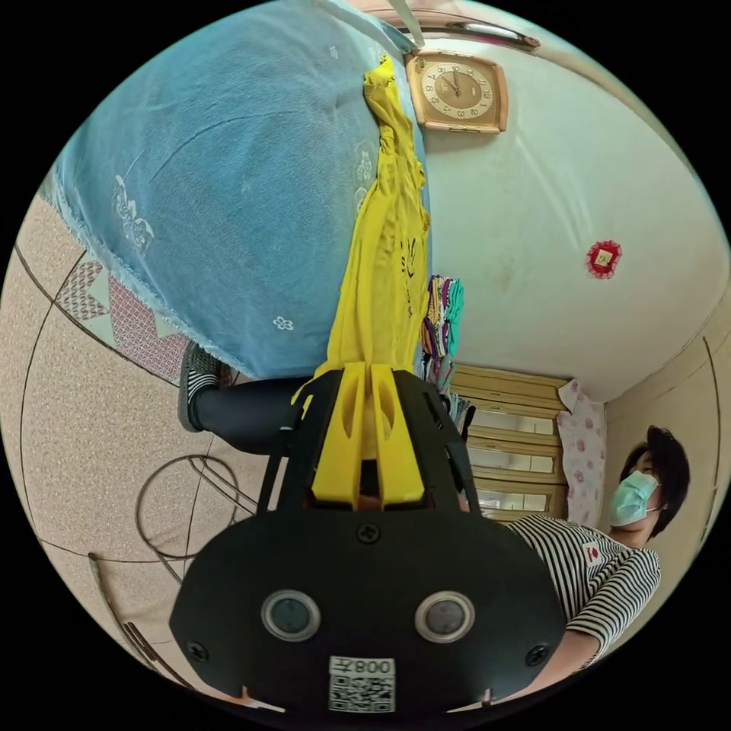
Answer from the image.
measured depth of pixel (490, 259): 112.5 centimetres.
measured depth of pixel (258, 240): 13.2 centimetres.
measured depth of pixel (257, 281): 16.6 centimetres.
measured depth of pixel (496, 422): 198.1 centimetres.
